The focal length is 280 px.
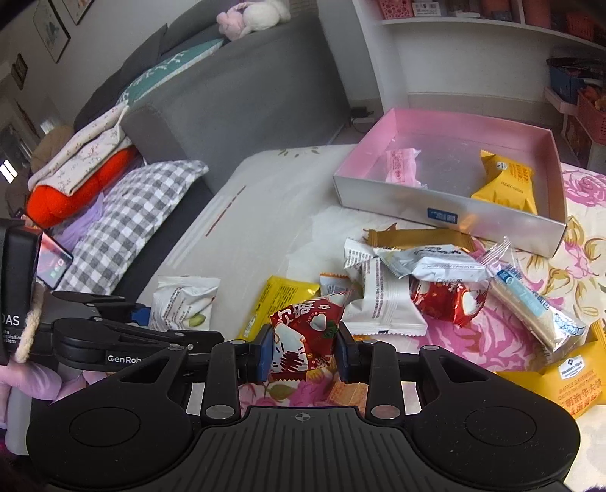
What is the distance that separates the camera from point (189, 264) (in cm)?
37.6

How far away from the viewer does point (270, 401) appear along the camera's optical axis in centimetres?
22.1

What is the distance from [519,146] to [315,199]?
0.309 meters

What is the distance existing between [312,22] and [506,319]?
42.24 inches

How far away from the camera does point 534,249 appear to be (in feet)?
0.663

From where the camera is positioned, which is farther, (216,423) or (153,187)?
(153,187)

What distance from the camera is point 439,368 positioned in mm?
73

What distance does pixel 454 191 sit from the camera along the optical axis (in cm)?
28.7

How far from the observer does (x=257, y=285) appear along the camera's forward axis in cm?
30.8

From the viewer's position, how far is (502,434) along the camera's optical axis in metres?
0.041

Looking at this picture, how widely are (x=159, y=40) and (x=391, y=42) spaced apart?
103.0cm

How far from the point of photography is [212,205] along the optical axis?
450 millimetres

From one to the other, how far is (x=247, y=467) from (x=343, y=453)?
0.060 feet

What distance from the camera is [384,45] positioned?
67.2 cm

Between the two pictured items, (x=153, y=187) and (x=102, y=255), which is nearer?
(x=102, y=255)

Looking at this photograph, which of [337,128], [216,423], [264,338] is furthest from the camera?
[337,128]

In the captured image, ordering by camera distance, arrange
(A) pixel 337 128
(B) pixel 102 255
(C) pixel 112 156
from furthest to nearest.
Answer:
(A) pixel 337 128, (C) pixel 112 156, (B) pixel 102 255

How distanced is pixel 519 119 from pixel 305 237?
45.53 inches

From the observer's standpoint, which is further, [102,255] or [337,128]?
[337,128]

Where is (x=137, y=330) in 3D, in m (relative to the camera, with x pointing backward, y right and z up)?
(-0.159, -0.110, -0.046)

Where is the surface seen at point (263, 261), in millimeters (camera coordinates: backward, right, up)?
(-327, -47, 0)

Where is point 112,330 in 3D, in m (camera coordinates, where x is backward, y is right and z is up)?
(-0.147, -0.123, -0.044)

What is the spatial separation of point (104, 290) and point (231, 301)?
237mm
